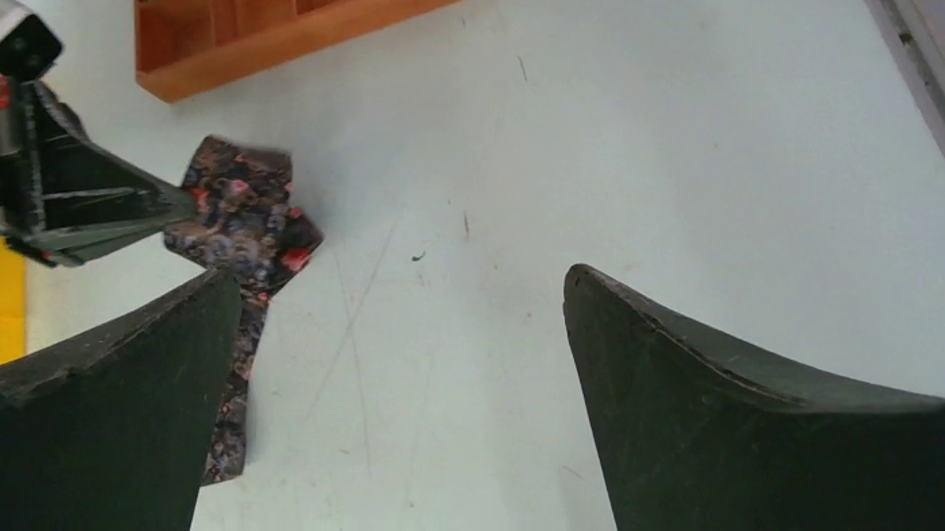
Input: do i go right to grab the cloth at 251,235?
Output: No.
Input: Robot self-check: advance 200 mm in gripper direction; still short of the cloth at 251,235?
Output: No.
